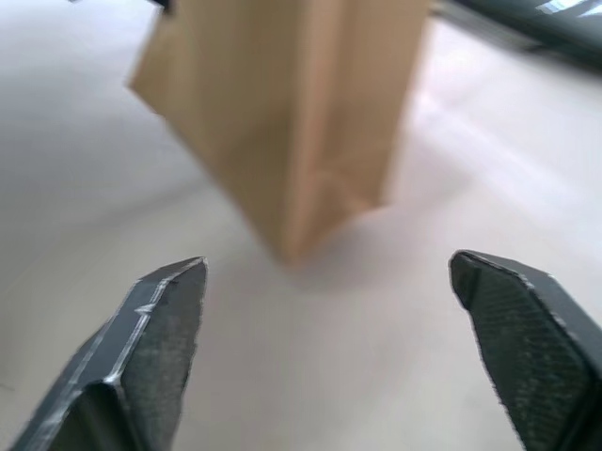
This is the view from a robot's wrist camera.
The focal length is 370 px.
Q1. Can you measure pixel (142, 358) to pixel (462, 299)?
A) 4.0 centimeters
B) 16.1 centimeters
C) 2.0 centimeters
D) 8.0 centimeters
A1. D

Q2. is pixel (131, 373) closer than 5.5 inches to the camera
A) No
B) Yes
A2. B

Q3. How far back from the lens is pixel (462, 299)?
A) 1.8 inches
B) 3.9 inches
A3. B

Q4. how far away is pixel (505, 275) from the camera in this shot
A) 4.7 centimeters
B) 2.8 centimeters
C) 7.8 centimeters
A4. C

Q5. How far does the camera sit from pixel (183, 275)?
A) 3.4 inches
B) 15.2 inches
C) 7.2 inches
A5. A

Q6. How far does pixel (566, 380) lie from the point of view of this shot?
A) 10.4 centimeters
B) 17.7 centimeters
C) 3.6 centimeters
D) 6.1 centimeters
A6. D

